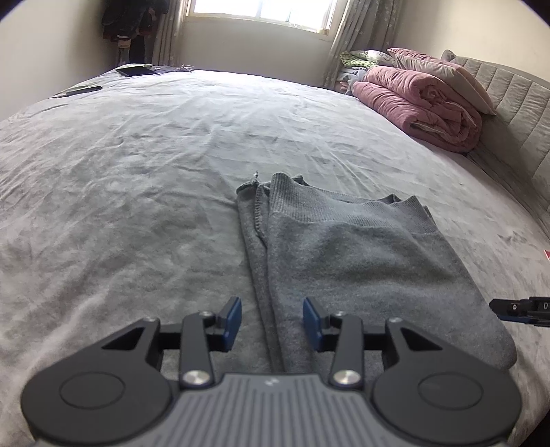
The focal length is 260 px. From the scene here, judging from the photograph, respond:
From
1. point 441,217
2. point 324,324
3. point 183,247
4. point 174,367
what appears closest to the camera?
point 324,324

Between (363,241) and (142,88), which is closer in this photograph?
(363,241)

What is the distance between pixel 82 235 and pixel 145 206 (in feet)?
0.243

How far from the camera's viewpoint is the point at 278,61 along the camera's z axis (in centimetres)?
198.3

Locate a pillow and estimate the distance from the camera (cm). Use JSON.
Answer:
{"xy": [443, 75], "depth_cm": 77.1}

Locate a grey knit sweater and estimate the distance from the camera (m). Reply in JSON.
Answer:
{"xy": [361, 261], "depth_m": 0.213}

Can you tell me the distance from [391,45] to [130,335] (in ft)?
9.641

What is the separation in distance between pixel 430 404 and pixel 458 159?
47.17 inches

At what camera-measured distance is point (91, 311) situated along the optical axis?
0.492 feet

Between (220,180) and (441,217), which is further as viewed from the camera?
(441,217)

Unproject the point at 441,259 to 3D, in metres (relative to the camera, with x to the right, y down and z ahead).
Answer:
(0.201, 0.020, 0.254)

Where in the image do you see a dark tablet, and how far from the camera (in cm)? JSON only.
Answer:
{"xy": [134, 71], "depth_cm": 102.4}

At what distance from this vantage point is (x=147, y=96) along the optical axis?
0.614 m

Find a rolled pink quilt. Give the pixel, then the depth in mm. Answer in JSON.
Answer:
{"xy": [419, 103], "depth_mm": 861}

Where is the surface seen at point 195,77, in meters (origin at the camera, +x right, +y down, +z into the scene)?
(-0.354, -0.769, 0.982)

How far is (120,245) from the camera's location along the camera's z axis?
0.200 metres

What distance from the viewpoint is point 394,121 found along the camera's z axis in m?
0.953

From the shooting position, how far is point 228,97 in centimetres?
68.9

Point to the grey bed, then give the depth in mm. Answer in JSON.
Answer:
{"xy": [138, 206], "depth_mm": 241}

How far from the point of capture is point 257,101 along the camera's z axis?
2.305 feet

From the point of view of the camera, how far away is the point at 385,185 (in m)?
0.418

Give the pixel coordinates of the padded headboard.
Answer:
(508, 113)

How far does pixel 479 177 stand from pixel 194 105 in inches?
40.98
